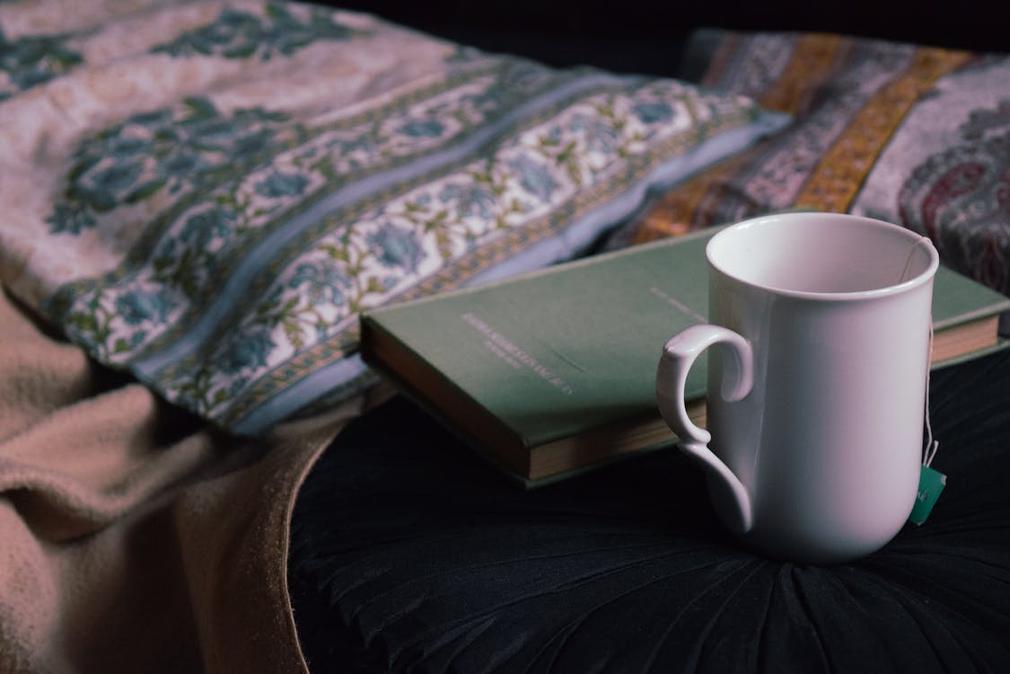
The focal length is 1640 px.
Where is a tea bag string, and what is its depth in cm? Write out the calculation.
Position in the image: (928, 425)
Endpoints: (920, 235), (932, 462)
Size in pixels = √((932 − 920)² + (462 − 235)²) = 227 px
Actual size ≈ 8.9 cm
Distance from the camera = focal length × actual size ÷ size in pixels = 1640 × 8.9 ÷ 227 = 64.3 cm
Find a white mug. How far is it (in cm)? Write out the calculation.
Position in the image: (810, 380)
Endpoints: (798, 559), (819, 213)
Size in pixels = √((819 − 798)² + (559 − 213)²) = 347 px
Actual size ≈ 12.0 cm
Distance from the camera = focal length × actual size ÷ size in pixels = 1640 × 12.0 ÷ 347 = 56.7 cm
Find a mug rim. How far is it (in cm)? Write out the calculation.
Position in the image: (824, 294)
Endpoints: (705, 248), (937, 266)
Size in pixels = √((937 − 705)² + (266 − 248)²) = 233 px
Actual size ≈ 7.8 cm
Distance from the camera = focal length × actual size ÷ size in pixels = 1640 × 7.8 ÷ 233 = 54.9 cm
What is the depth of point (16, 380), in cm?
85.9
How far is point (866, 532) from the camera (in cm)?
57.8
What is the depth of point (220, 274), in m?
0.879
